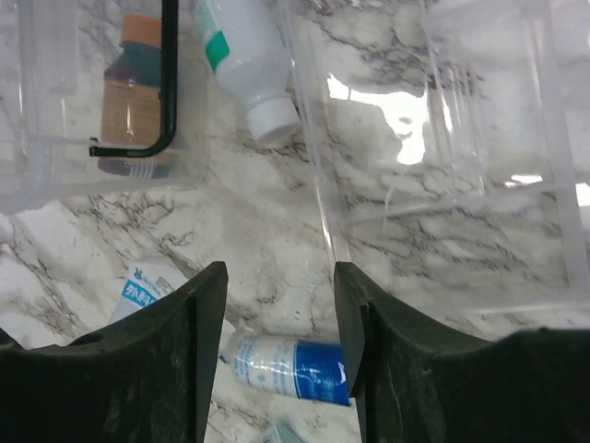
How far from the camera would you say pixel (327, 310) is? Measured from the camera, pixel (327, 310) is 23.8 centimeters away.
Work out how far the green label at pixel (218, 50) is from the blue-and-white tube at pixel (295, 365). distance from the green label at pixel (218, 50) to the blue-and-white tube at pixel (295, 365) is roughly 18.4 centimeters
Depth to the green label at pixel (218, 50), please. The green label at pixel (218, 50) appears at a camera distance of 19.4 centimeters.
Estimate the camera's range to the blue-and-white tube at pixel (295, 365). The blue-and-white tube at pixel (295, 365) appears at a camera distance of 21.7 centimeters.
